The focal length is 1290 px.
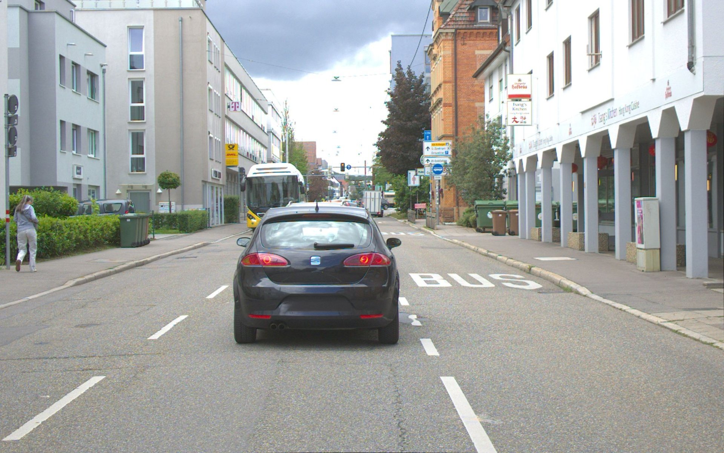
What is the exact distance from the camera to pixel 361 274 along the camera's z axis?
41.7 feet

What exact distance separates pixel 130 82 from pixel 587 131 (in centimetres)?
3984

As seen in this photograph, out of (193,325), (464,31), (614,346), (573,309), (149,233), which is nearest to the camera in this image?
(614,346)

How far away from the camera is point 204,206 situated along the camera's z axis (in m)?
69.8

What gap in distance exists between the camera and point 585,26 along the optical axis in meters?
34.9

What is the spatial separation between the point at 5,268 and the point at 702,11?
15.1 metres

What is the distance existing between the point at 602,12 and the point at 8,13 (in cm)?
2239

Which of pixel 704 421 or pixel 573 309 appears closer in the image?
pixel 704 421

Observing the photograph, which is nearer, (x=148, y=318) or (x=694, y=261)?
(x=148, y=318)

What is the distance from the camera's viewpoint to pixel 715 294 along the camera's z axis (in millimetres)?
20076

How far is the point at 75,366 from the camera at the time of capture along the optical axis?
39.8 feet

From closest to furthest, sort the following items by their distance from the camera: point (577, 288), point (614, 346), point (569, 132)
point (614, 346)
point (577, 288)
point (569, 132)

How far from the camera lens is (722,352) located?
13215 mm

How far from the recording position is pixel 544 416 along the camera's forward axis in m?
9.11

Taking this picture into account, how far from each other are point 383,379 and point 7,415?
3180mm

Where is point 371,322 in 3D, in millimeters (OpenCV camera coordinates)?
(119, 957, 12340)

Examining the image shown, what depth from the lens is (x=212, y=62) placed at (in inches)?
2741

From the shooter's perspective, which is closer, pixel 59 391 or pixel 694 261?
pixel 59 391

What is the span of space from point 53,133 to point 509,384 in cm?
4566

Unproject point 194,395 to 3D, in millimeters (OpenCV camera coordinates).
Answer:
(-1298, 1344, 10116)

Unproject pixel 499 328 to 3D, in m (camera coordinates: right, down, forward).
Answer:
(1.66, 1.25, 15.31)

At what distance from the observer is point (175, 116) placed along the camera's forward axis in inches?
2743

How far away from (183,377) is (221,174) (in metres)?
61.7
